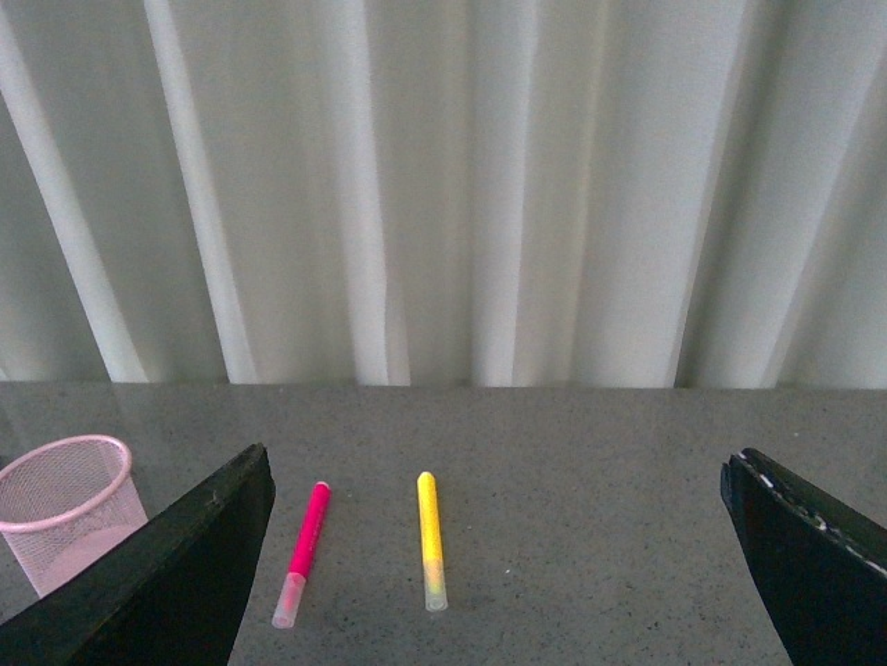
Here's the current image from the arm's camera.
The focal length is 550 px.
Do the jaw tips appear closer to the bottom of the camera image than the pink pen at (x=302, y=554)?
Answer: Nope.
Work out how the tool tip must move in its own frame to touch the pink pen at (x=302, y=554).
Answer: Left 11.8 cm, down 28.8 cm and forward 21.0 cm.
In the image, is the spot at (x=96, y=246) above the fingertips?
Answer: Yep.
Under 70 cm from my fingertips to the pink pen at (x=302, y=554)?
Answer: Yep.
